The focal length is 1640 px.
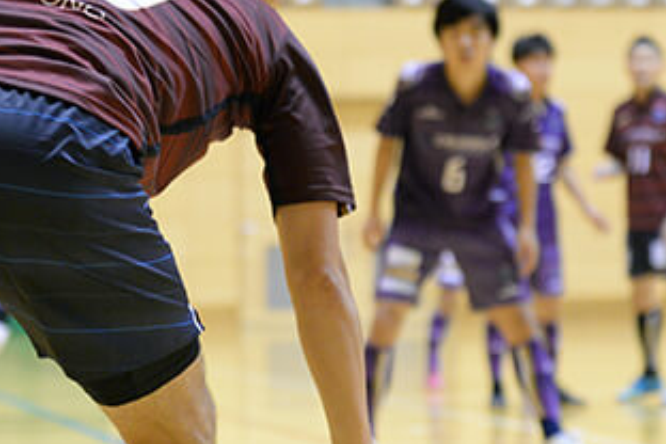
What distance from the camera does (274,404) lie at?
9.18m

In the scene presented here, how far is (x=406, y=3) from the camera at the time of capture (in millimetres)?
17827

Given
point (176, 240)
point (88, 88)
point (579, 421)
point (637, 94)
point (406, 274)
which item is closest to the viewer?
point (88, 88)

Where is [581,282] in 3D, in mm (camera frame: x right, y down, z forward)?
(2652, 653, 17808)

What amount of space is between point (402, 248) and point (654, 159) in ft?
10.9

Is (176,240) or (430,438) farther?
(176,240)

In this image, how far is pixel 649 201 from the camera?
31.4 ft

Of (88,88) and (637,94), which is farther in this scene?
(637,94)

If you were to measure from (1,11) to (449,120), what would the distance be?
447 cm

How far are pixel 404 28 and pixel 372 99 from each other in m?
0.82

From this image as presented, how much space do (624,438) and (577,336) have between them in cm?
793

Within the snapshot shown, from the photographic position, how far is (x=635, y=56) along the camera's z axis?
9.20 meters

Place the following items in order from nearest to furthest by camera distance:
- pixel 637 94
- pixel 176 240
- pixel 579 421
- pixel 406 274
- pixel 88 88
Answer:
pixel 88 88 → pixel 406 274 → pixel 579 421 → pixel 637 94 → pixel 176 240

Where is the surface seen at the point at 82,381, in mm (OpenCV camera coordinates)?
(-334, 212, 2165)

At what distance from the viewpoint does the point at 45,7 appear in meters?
2.24

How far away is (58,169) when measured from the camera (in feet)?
6.77

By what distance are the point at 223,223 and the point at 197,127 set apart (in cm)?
1504

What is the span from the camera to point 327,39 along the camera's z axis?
57.1ft

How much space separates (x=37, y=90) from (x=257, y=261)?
14.9 m

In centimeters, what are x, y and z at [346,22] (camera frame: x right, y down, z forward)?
(14, -211, 1744)

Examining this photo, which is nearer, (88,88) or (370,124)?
(88,88)

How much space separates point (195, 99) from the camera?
90.0 inches

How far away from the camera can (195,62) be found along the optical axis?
226 centimetres
